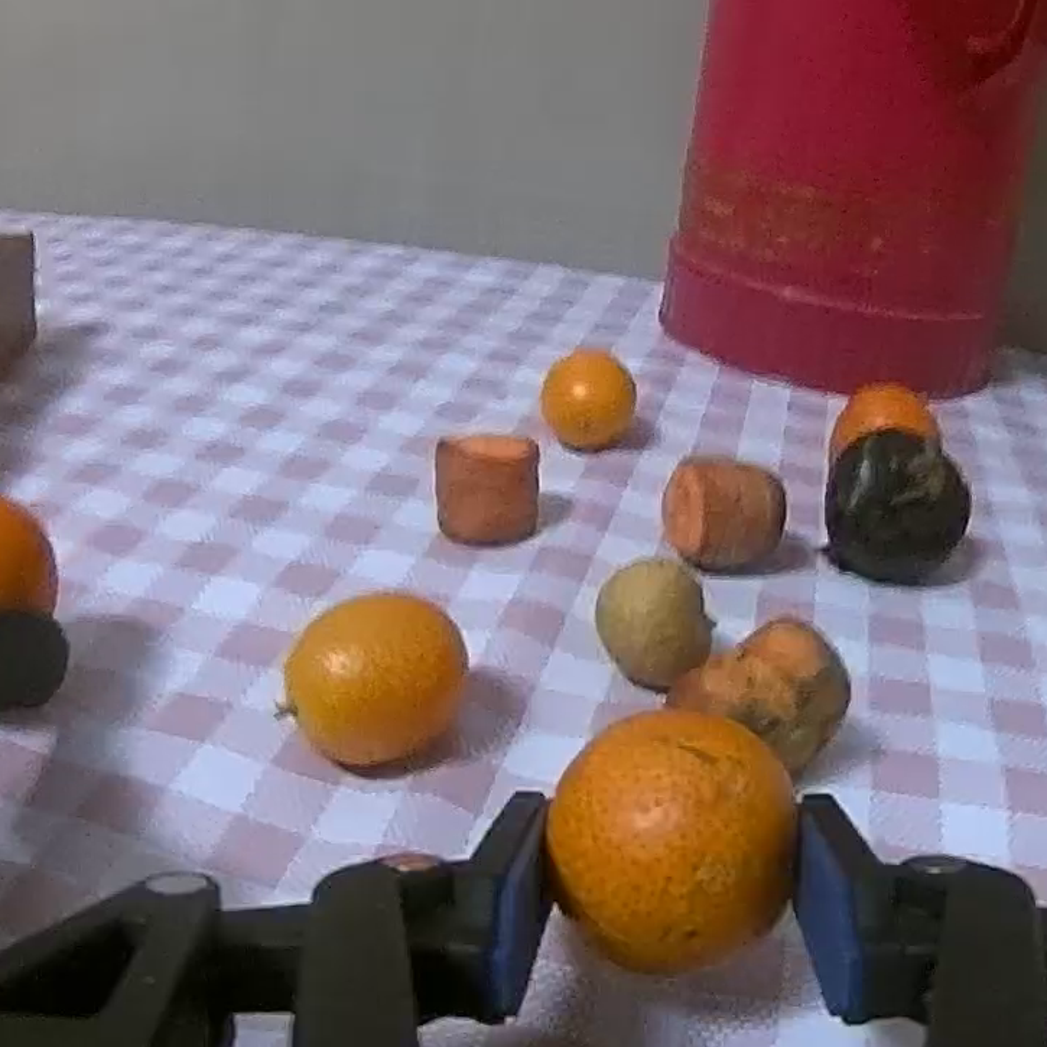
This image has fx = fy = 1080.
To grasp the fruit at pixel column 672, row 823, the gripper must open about 1.2 inches.
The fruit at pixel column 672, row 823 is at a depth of 4.8 inches.
